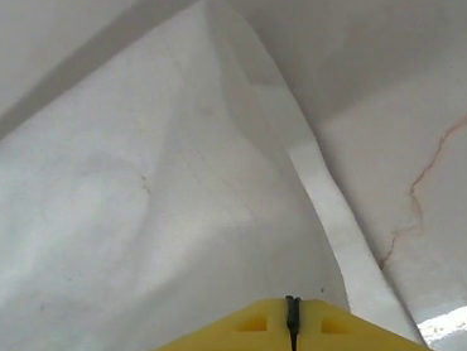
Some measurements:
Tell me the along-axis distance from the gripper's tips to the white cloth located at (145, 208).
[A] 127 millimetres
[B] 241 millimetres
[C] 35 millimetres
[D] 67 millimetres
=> D
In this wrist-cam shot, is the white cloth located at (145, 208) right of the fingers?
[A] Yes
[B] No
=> B
